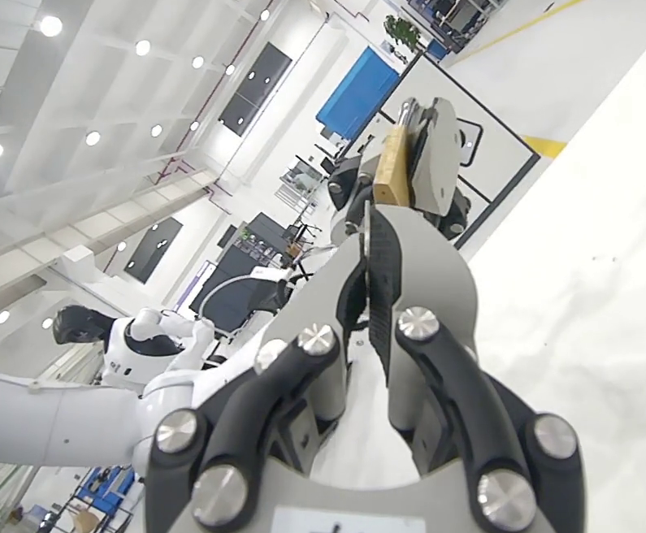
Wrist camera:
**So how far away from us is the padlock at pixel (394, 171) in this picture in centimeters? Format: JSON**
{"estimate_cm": 17}

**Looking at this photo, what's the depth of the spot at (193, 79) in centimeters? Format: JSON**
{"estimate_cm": 598}

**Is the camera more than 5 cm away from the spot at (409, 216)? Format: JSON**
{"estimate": true}

